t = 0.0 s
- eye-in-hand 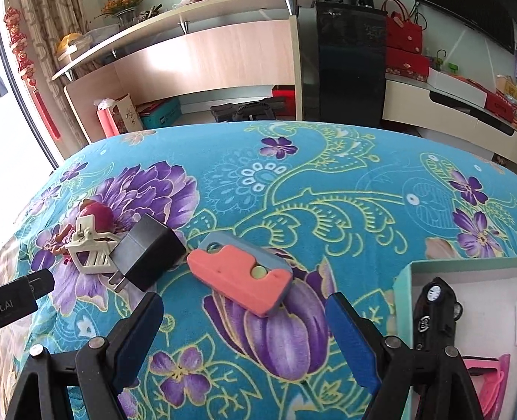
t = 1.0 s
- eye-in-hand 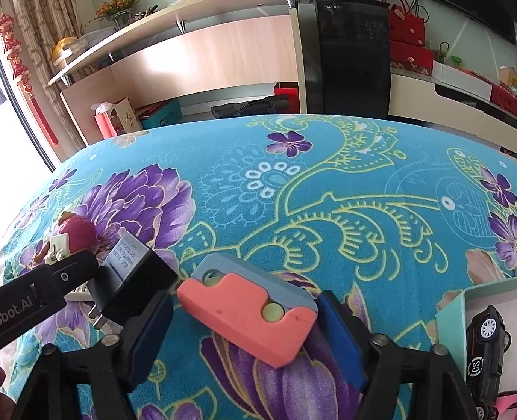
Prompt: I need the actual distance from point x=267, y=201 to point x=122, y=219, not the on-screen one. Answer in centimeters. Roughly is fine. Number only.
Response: 13

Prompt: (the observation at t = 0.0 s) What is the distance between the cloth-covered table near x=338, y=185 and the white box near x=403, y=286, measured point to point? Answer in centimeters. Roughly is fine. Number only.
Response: 12

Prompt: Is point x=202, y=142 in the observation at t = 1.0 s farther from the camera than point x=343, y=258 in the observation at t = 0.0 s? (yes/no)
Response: Yes.

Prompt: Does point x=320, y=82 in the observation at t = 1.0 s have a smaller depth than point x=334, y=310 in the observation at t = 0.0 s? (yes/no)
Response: No.

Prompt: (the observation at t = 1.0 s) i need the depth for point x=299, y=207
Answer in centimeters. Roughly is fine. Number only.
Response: 16

